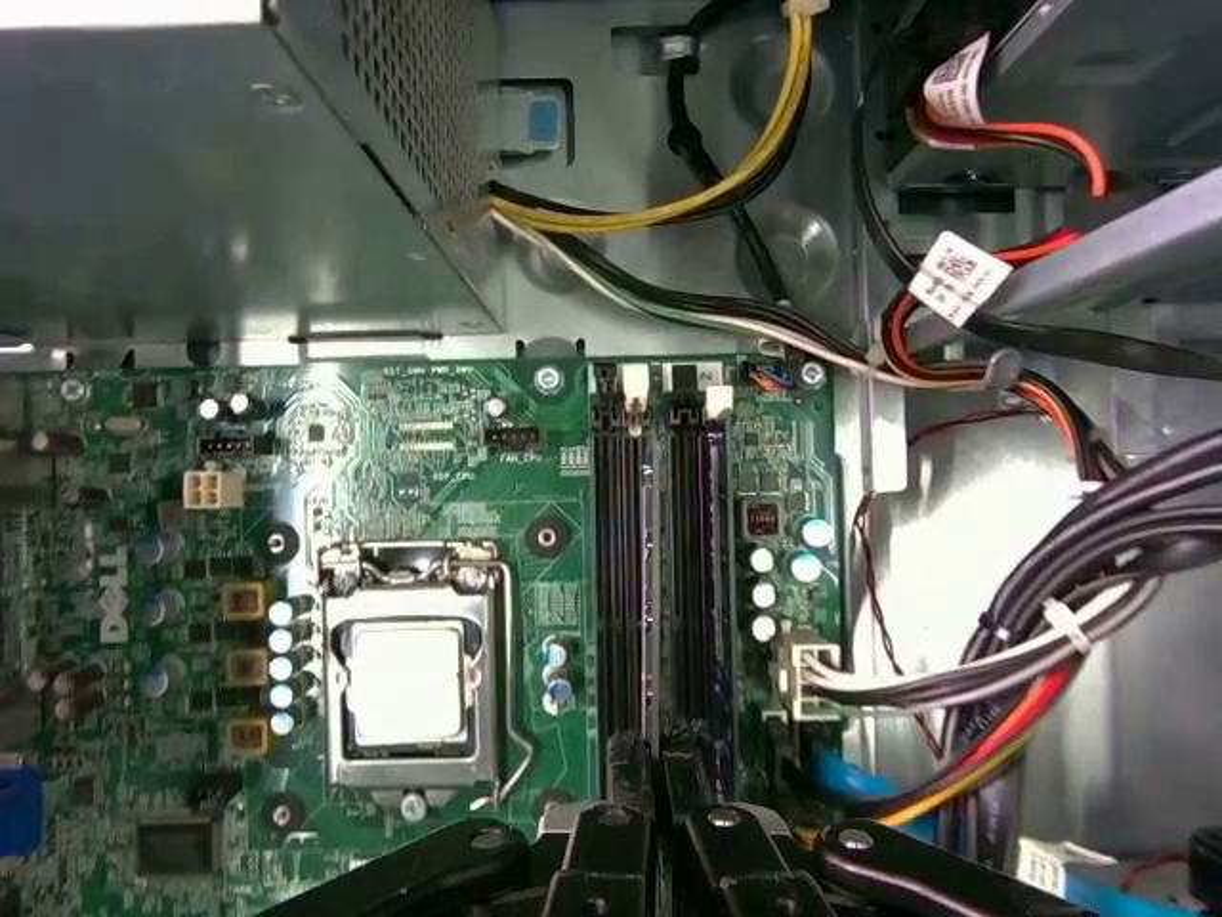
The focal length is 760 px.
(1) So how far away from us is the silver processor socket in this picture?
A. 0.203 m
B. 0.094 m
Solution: A.
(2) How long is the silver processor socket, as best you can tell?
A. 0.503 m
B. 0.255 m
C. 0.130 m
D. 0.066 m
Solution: D.
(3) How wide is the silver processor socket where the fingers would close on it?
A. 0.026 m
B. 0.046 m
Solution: B.
